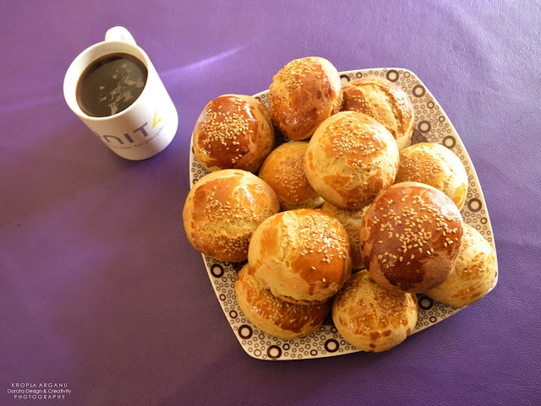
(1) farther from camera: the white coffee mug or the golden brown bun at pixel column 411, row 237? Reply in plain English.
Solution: That would be the white coffee mug.
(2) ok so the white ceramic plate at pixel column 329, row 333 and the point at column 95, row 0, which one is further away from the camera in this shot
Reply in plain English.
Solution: The point at column 95, row 0 is farther.
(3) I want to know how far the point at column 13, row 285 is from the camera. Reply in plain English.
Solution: It's 53.6 centimetres away.
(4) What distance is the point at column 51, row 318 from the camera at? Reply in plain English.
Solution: 52.3 centimetres, roughly.
